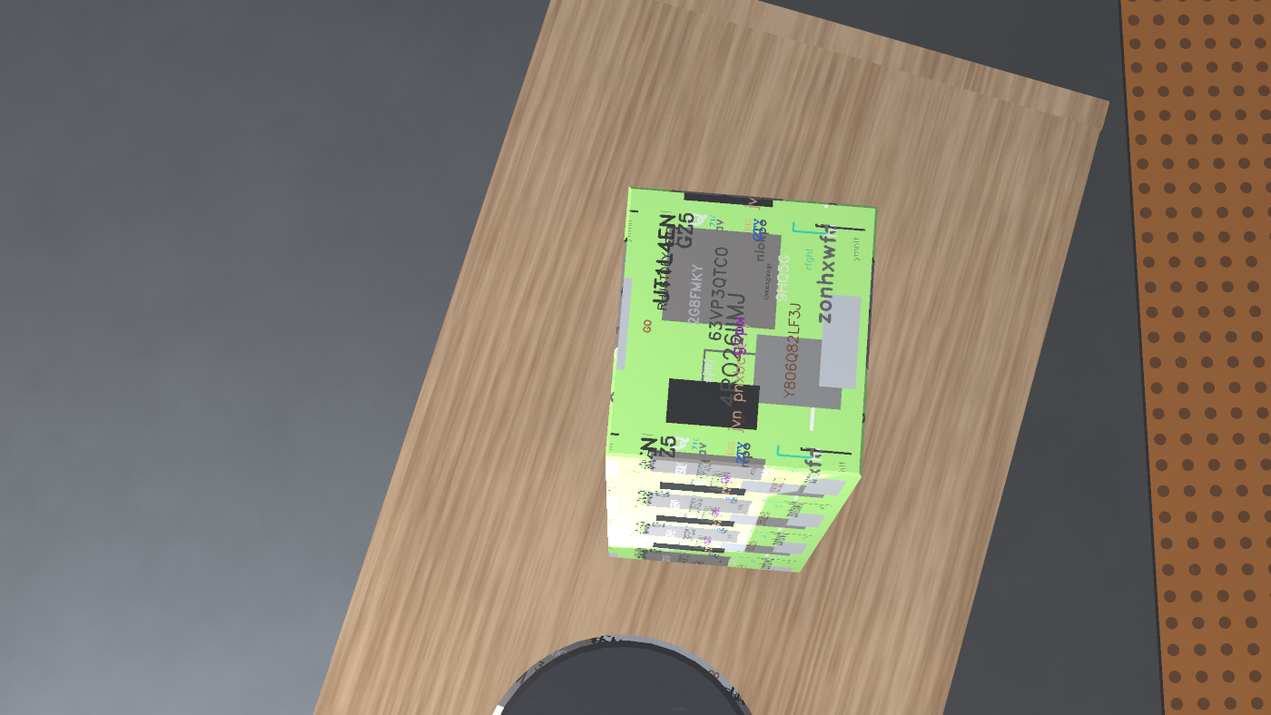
Estimate the camera's range to the box at (x=737, y=377).
a) 338 centimeters
b) 57 centimeters
c) 103 centimeters
d) 186 centimeters
b)
Estimate the camera's range to point (x=694, y=92).
a) 79 centimeters
b) 135 centimeters
c) 28 centimeters
d) 47 centimeters
a)
Estimate the camera's range to point (x=51, y=325).
a) 63 centimeters
b) 111 centimeters
b)
Estimate the camera's range to point (x=660, y=337).
a) 27 centimeters
b) 57 centimeters
b)
Estimate the camera's range to point (x=1167, y=246).
a) 207 centimeters
b) 298 centimeters
a)
Estimate the camera's range to point (x=695, y=81).
a) 80 centimeters
b) 37 centimeters
a)
